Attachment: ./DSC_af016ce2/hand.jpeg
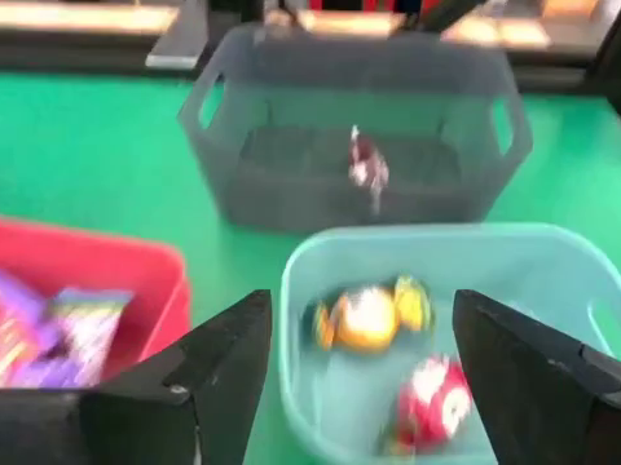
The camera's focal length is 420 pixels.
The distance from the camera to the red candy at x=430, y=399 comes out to 0.190 m.
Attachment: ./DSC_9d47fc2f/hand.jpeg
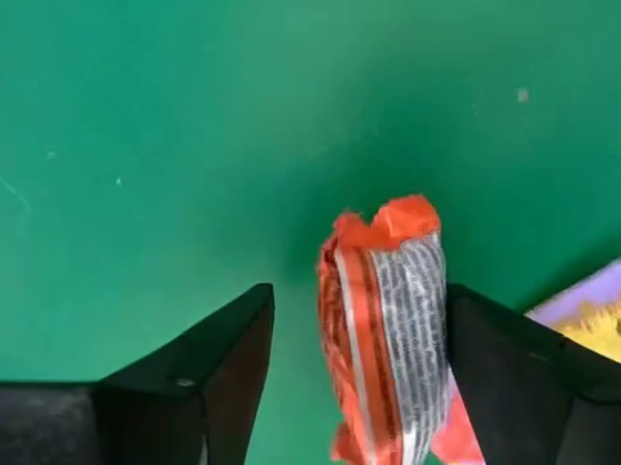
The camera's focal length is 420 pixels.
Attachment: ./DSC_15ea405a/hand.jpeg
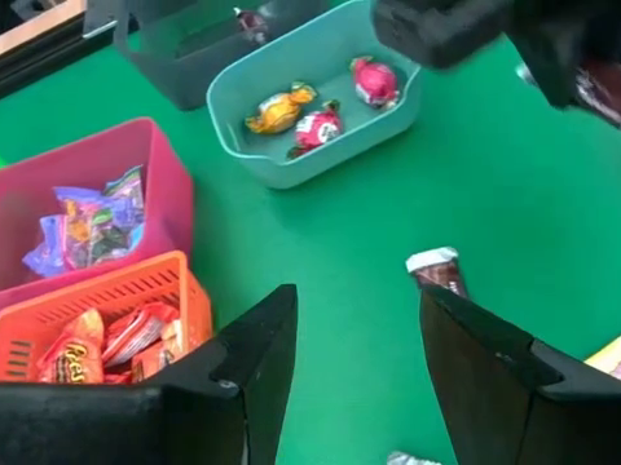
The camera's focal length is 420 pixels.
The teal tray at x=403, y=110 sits 0.295 m from the camera.
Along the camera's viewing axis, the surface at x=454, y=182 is 0.293 m out.
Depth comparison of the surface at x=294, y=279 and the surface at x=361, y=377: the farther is the surface at x=294, y=279.
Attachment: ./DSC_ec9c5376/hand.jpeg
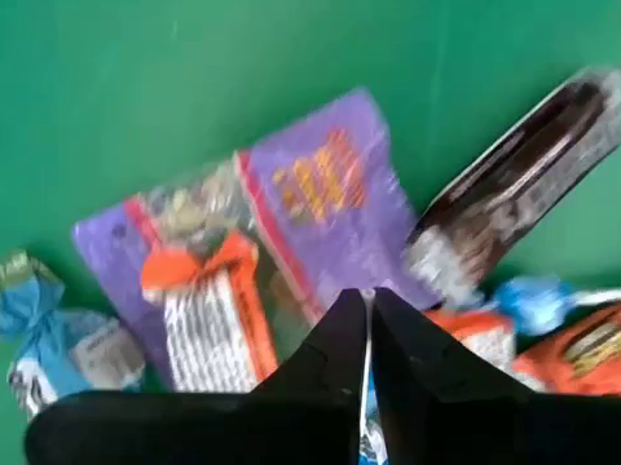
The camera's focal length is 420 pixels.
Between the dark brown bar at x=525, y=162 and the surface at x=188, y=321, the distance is 0.111 m.
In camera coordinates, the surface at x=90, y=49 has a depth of 0.118 m.
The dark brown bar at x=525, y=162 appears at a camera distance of 0.130 m.
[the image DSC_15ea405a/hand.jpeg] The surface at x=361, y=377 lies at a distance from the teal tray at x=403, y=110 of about 0.183 m.
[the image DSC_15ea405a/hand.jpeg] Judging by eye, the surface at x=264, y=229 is 0.325 m from the camera.
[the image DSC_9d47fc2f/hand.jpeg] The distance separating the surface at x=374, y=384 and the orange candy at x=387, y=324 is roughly 0.014 m.
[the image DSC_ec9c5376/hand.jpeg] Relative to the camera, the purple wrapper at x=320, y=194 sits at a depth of 0.122 m.
